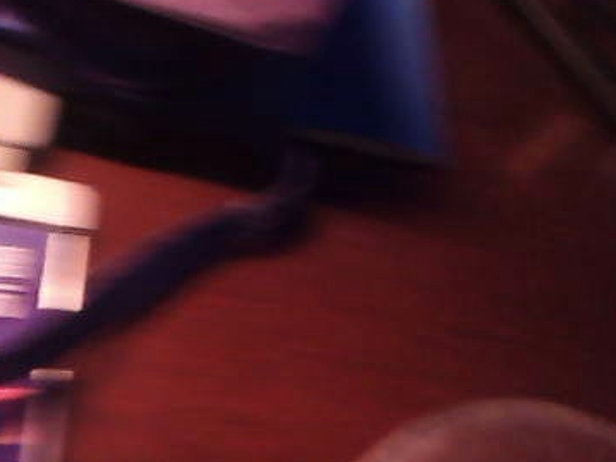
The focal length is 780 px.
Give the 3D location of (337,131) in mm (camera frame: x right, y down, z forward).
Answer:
(9, -32, 252)

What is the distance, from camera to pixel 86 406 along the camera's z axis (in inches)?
7.10

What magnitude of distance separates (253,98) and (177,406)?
0.323ft

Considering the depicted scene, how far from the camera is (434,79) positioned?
29.5cm

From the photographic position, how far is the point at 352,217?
0.802 feet

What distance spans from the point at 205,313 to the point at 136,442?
0.04 m

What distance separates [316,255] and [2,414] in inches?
3.90

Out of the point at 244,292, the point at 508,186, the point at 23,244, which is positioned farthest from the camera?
the point at 508,186

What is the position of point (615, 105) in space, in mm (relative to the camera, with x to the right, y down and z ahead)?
(124, -51, 329)

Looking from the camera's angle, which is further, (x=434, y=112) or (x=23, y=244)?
(x=434, y=112)

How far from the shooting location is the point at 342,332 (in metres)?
0.22

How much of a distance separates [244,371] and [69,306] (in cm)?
4.8

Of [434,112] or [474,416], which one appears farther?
[434,112]

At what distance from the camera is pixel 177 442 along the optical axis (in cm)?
18.5

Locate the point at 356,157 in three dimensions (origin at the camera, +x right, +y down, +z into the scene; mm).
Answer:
(16, -24, 259)

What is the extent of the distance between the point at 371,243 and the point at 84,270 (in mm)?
90

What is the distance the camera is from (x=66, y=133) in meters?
0.21

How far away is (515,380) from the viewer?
236 millimetres

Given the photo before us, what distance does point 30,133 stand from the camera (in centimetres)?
20.5

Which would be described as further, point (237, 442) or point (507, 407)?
point (507, 407)

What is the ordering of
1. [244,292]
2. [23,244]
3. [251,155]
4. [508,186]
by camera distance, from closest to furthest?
[23,244]
[244,292]
[251,155]
[508,186]

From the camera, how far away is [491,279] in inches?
9.98

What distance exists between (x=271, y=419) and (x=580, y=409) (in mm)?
98
